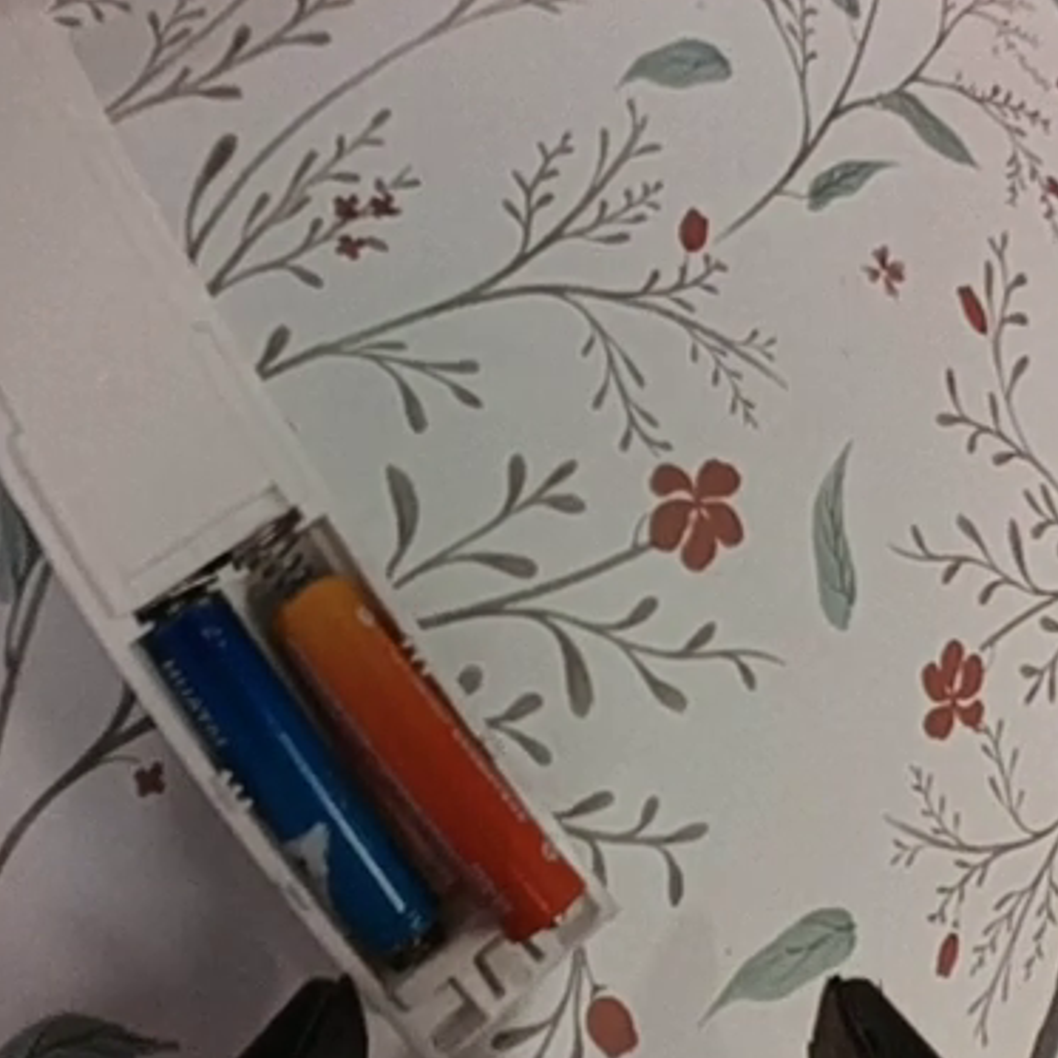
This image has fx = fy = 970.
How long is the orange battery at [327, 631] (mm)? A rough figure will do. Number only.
43
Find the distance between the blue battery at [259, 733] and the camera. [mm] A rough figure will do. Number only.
90
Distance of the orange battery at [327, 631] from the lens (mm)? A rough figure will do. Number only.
93
